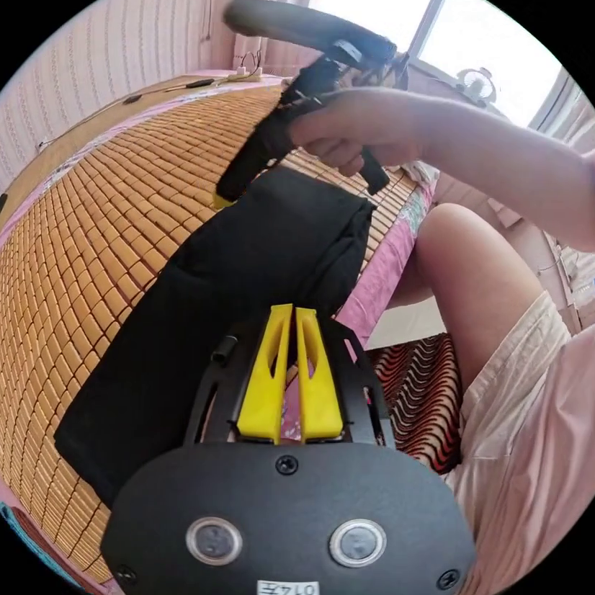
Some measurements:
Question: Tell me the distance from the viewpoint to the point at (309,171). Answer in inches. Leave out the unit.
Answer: 12.5

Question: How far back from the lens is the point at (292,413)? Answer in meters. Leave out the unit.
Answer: 0.182

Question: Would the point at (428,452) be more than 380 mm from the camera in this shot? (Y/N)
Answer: N

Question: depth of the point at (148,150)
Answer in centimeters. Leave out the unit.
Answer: 30.4

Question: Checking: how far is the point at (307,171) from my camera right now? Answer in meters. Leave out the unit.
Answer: 0.319

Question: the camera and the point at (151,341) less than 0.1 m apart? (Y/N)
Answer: N

